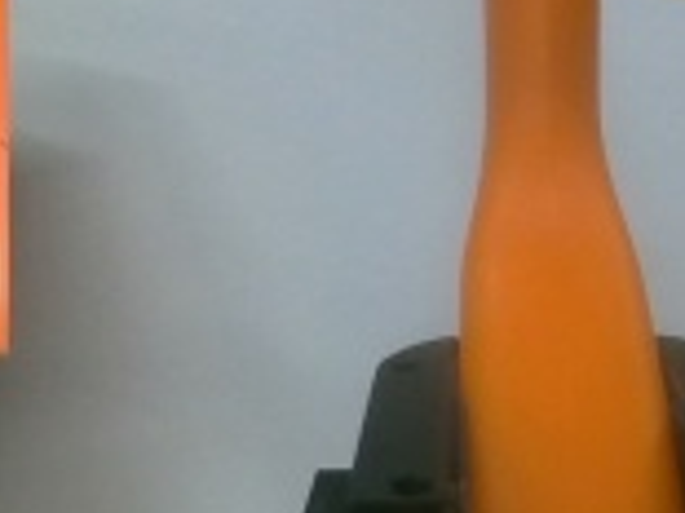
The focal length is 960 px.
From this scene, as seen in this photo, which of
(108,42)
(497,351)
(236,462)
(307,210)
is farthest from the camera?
(108,42)

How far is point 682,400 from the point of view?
0.304 feet

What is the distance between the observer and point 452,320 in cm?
24.0

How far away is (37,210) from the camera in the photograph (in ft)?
0.985

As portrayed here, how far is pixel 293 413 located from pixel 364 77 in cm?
14.7

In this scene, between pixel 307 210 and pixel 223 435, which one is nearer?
pixel 223 435

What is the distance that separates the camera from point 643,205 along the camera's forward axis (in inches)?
10.32

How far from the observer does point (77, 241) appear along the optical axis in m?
0.286

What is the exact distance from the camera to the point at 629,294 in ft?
0.388

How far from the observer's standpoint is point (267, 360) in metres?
0.238

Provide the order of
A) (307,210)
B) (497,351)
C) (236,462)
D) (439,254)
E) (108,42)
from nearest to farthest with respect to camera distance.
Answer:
(497,351), (236,462), (439,254), (307,210), (108,42)

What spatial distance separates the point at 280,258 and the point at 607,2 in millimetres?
167

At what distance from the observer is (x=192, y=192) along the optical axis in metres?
0.296

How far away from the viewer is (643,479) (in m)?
0.086

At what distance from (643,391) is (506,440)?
0.017 metres

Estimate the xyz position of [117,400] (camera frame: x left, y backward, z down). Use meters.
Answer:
(0.053, -0.236, 0.035)

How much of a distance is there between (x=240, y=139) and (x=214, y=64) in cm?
5.1

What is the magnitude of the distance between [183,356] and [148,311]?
0.021 meters

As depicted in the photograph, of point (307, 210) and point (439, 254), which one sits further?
point (307, 210)

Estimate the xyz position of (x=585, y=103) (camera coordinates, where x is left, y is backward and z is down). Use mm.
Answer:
(-41, -162, -26)

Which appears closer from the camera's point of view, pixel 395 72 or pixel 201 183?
pixel 201 183

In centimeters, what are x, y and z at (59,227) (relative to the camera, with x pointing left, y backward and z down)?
(8.0, -29.2, -0.7)

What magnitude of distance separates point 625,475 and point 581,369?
1.7cm
